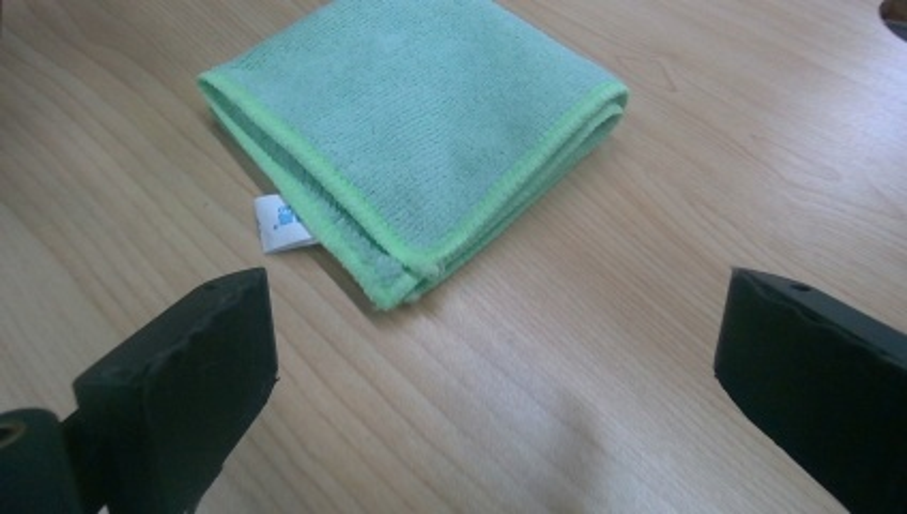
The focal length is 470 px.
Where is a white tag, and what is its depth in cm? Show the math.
Pixel: (285, 234)
Edge pixels: (279, 195), (290, 250)
Span in the image = √((290 - 279)² + (250 - 195)²) = 56 px
True span ≈ 2.0 cm
Depth = focal length × true span / span in the image = 470 × 2.0 / 56 = 16.8 cm
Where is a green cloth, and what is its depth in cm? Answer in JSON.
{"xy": [413, 112], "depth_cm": 16.9}
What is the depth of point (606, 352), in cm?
15.1
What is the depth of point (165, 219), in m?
0.172
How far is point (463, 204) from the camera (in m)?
0.153
